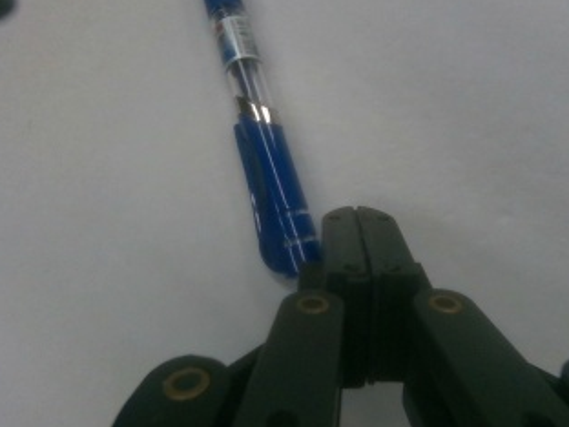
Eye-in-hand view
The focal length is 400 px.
How far away does the surface at (x=241, y=161) sit from the point where this was shot? Use a full sentence. In this image, the depth of the surface at (x=241, y=161) is roughly 12.4cm.
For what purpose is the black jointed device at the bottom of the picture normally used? It is normally used for grasping and holding objects.
Determine whether the surface at (x=323, y=114) is positioned at a distance of less than 8.1cm from the camera. no
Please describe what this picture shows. The picture shows a blue pen lying on a plain, pale surface, with the closed black fingers of a gripper beside its clip end.
Looking from the camera, how much further away is the surface at (x=113, y=86) than the surface at (x=427, y=165)? Use a full sentence. The range offset of the surface at (x=113, y=86) beyond the surface at (x=427, y=165) is 2.5cm.
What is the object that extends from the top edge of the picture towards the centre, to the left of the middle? It is a blue pen with a clip and a transparent section.
